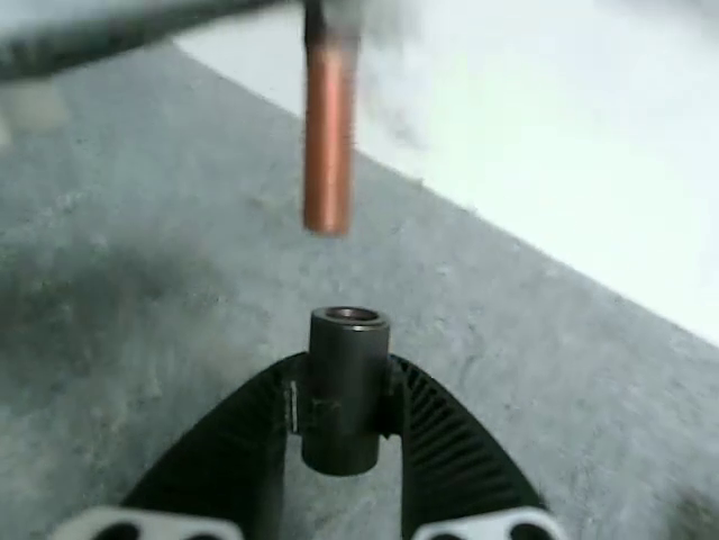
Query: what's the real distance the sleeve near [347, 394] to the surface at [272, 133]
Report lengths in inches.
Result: 17.2 inches.
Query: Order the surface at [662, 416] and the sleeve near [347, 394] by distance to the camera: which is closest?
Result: The sleeve near [347, 394].
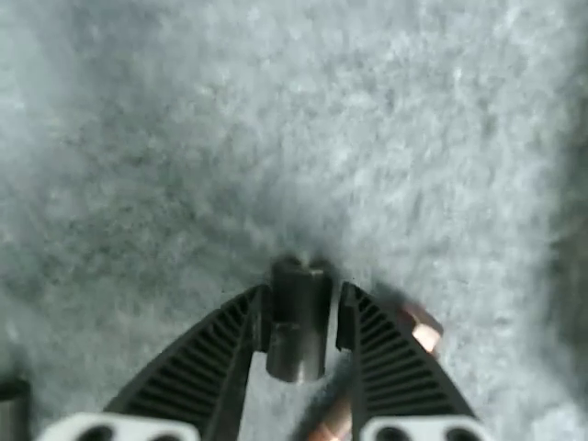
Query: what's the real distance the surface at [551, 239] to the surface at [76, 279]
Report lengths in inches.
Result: 5.7 inches.
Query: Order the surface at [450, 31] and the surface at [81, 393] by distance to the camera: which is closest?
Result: The surface at [450, 31].
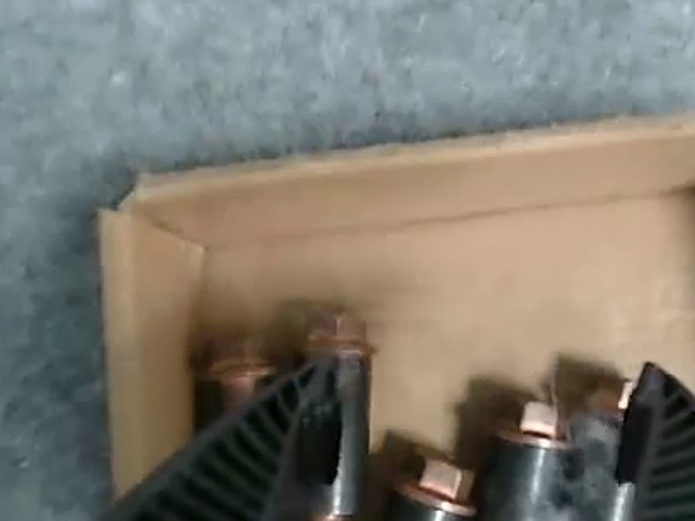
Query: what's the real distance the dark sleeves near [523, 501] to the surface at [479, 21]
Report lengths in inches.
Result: 4.7 inches.
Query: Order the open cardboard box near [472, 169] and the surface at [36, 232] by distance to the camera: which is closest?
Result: The open cardboard box near [472, 169].
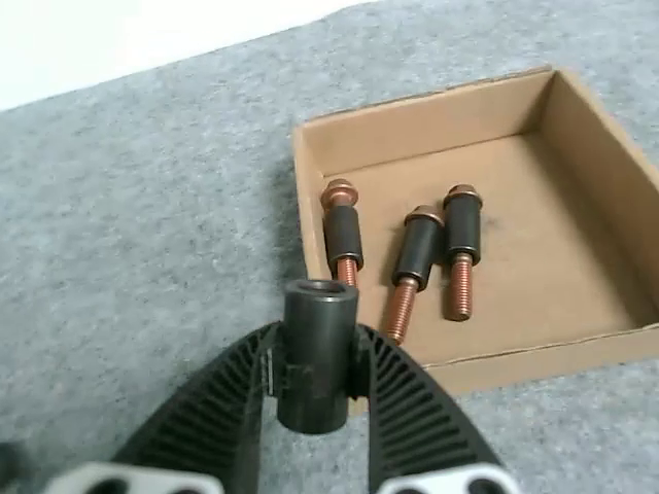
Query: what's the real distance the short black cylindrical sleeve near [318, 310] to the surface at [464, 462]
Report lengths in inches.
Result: 1.9 inches.
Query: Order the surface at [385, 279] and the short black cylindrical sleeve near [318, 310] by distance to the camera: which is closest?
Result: The short black cylindrical sleeve near [318, 310].
